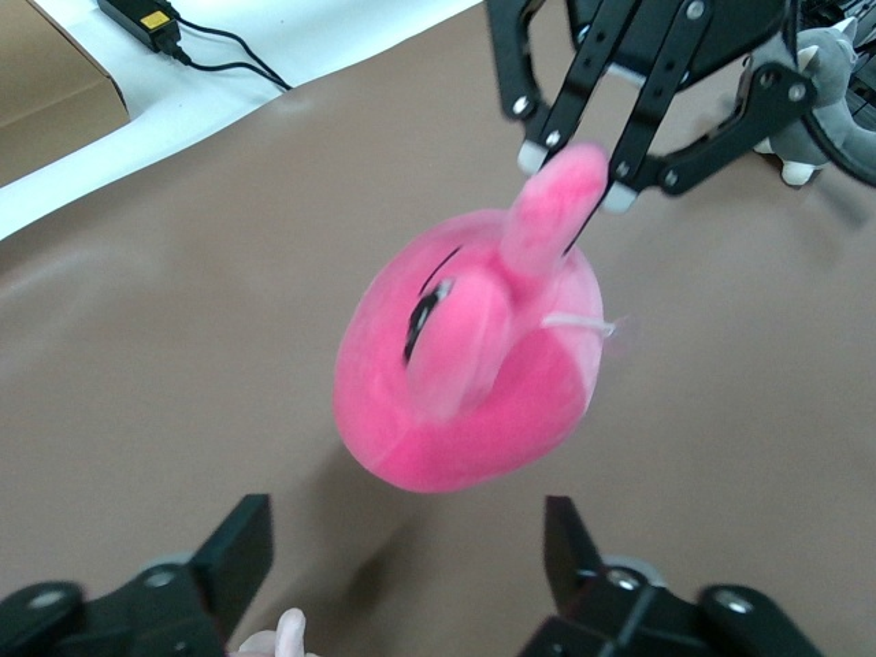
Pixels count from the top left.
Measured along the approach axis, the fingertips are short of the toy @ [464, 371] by 0.039 m.
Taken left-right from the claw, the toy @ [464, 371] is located 0.019 m right.
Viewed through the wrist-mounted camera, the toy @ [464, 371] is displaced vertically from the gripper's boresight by 0.045 m up.
